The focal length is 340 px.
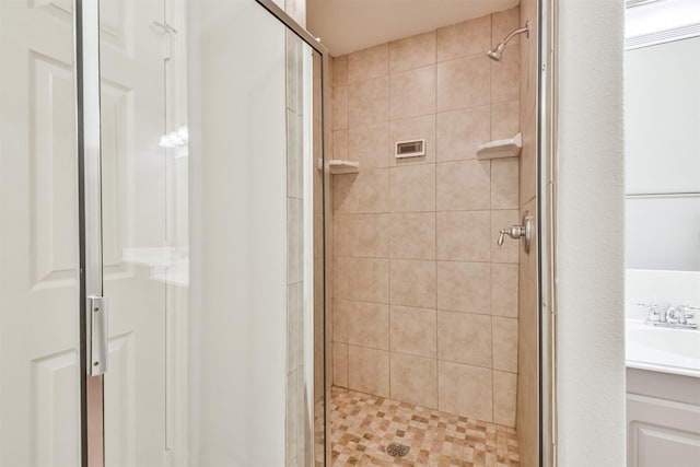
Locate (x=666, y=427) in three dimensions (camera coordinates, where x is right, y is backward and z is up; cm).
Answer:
(89, -95, -54)

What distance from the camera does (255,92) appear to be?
1.02 meters

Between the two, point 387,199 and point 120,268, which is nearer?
point 120,268

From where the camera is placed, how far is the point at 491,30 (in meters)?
1.83

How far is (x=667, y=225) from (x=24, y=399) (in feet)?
6.60

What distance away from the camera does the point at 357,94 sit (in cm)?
221

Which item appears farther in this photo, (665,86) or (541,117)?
(665,86)

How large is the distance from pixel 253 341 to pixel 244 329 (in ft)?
0.16

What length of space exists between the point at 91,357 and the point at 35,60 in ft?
2.01

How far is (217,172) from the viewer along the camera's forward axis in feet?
3.15

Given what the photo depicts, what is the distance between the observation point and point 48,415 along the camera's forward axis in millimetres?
728

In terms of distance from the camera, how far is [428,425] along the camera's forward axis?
1823 millimetres

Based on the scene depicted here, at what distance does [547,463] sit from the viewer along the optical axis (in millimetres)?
712

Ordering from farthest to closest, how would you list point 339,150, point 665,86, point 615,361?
point 339,150 → point 665,86 → point 615,361

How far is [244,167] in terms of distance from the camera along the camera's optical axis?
100cm

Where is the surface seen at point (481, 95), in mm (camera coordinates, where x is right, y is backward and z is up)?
(726, -1854, 759)

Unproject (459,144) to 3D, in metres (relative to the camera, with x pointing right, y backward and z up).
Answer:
(0.63, -1.92, 0.50)

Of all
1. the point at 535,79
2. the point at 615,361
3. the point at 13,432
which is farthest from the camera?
the point at 535,79

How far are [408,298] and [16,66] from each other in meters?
1.88

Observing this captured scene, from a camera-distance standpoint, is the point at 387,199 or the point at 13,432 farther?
the point at 387,199

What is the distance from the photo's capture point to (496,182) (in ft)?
5.98

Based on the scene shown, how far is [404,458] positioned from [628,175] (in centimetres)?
155

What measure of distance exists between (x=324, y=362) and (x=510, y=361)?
45.1 inches
